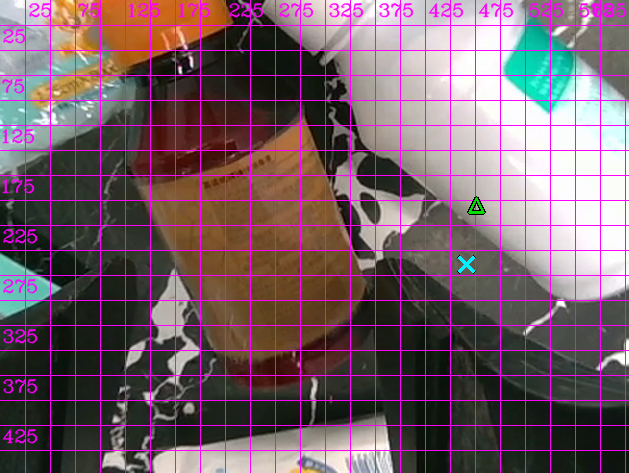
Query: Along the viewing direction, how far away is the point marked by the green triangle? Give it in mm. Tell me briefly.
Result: Somewhere near 138 mm.
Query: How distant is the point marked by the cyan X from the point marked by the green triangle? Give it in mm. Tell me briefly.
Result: Straight line: 52 mm.
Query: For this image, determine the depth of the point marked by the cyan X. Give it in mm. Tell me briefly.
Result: 187 mm from the camera.
